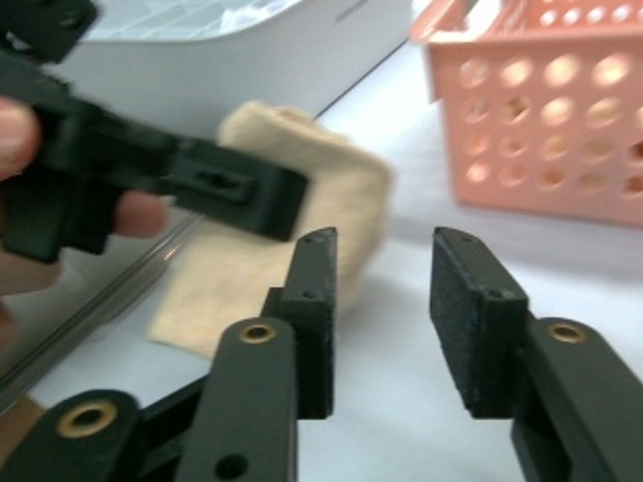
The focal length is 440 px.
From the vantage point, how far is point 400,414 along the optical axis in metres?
0.140

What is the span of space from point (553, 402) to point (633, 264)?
5.24 inches

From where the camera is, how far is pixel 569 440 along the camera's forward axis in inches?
2.08

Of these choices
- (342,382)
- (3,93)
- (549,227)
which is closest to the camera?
(3,93)

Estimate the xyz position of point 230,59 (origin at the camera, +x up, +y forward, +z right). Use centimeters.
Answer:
(10.4, 25.3, -5.2)

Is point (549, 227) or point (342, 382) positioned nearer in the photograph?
point (342, 382)

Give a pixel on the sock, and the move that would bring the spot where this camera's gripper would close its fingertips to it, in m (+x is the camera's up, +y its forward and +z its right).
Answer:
(348, 201), offset (0.019, 0.032, -0.007)

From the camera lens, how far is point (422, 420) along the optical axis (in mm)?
137

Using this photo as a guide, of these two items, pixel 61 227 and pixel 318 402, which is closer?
pixel 318 402

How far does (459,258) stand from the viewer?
0.087 metres

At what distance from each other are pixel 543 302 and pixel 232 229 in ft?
0.380

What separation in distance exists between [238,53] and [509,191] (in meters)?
0.168

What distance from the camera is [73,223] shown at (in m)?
0.136

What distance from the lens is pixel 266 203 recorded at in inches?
5.33

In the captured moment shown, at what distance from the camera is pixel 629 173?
0.504ft

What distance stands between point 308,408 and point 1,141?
0.305 ft

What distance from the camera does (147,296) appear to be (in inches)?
8.50

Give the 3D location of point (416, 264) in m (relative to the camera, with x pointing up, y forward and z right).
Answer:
(-0.010, 0.187, 0.042)
